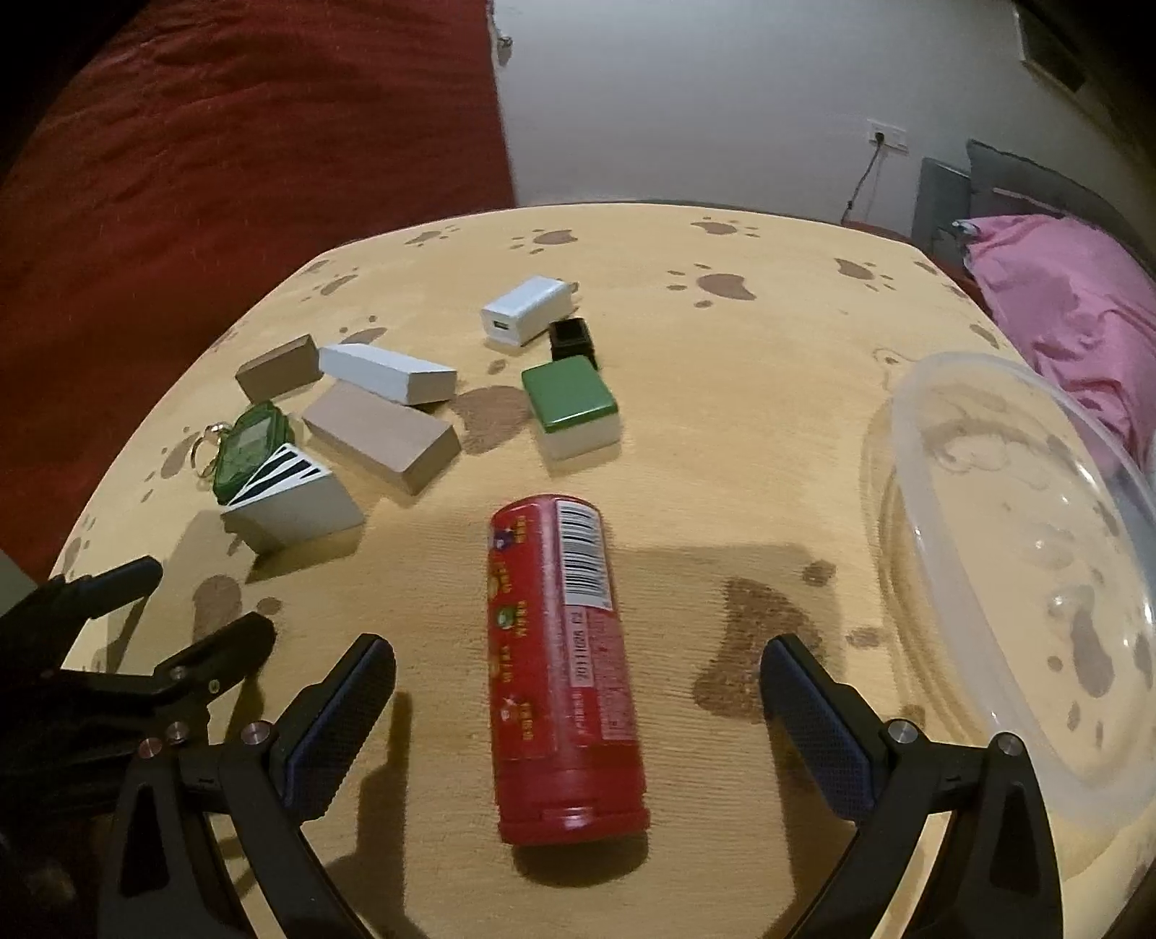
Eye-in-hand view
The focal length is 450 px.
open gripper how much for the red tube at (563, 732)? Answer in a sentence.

It measures about 3.2 centimetres.

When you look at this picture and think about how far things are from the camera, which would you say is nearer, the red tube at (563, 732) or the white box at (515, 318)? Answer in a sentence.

The red tube is nearer the lens.

